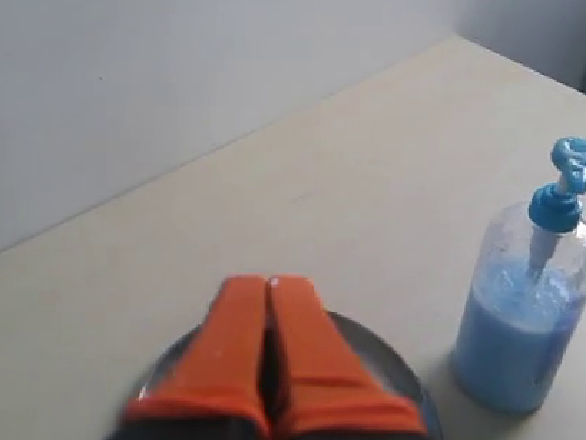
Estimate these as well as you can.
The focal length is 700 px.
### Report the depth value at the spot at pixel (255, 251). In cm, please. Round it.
78 centimeters

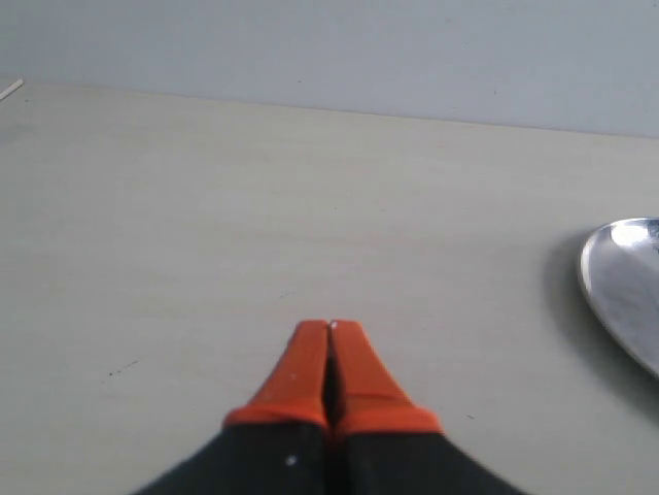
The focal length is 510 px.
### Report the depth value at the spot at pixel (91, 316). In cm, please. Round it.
35 centimeters

